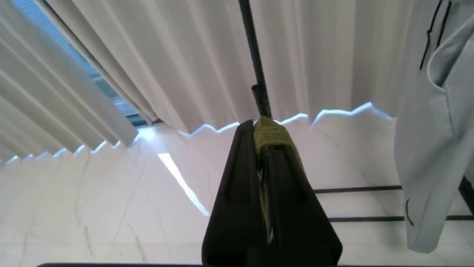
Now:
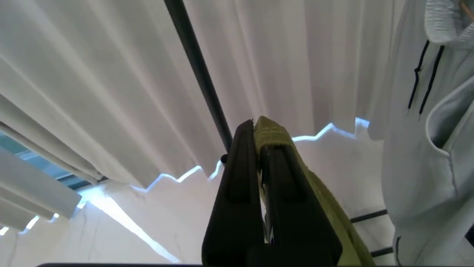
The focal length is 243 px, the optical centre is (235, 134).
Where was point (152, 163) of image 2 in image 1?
[198, 112]
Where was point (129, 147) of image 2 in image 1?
[182, 95]
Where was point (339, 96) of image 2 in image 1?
[381, 75]
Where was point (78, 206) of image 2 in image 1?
[135, 139]
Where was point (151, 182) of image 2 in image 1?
[195, 130]
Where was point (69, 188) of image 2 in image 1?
[131, 124]
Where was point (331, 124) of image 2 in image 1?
[369, 104]
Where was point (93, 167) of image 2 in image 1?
[151, 108]
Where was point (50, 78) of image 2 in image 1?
[133, 24]
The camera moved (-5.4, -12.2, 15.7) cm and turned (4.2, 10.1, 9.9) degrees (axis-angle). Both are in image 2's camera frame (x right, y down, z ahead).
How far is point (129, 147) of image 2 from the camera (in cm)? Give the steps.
In image 1: (182, 95)
Lens distortion: small
Corrected for the turn = (182, 95) rotated by (-4.2, -10.1, -9.9) degrees = (131, 125)
Disparity in y = 125 - 147 = -22 px
Pixels from centre = 125 - 134 = -9 px
Depth = (focal length * move down - pixels from centre * move ahead) / disparity = (243 * (-12.2) - (-9) * 15.7) / (-22) = (-2964.6 - (-141.3)) / (-22) = -2823.3 / (-22) = 128.3 cm
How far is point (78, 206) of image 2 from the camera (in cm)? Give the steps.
In image 1: (135, 139)
Lens distortion: small
Corrected for the turn = (135, 139) rotated by (-4.2, -10.1, -9.9) degrees = (84, 181)
Disparity in y = 181 - 206 = -25 px
Pixels from centre = 181 - 134 = 47 px
Depth = (focal length * move down - pixels from centre * move ahead) / disparity = (243 * (-12.2) - 47 * 15.7) / (-25) = (-2964.6 - 737.9) / (-25) = -3702.5 / (-25) = 148.1 cm
